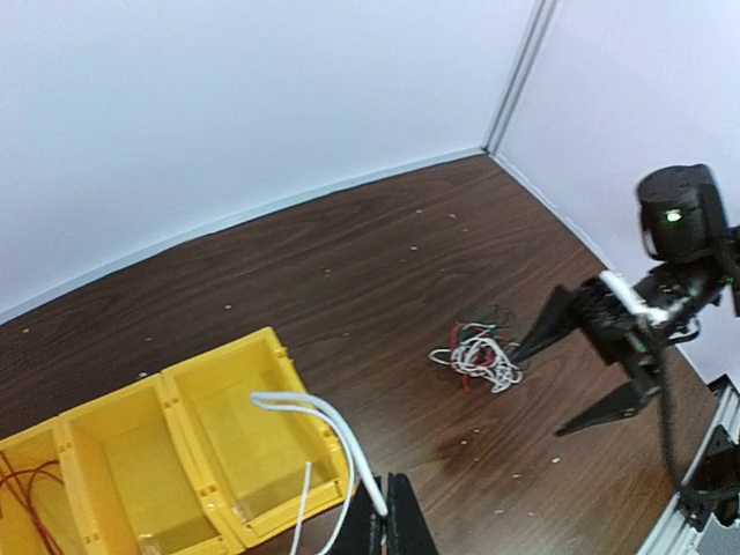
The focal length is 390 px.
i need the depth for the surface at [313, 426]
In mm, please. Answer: Approximately 328 mm.
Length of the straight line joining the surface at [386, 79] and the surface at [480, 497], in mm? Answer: About 591 mm.
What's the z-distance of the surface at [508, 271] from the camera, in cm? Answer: The camera is 59.0 cm from the surface at [508, 271].
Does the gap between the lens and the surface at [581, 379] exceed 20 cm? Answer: yes
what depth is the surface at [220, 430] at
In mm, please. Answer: 375 mm.
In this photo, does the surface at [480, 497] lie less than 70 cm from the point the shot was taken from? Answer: yes
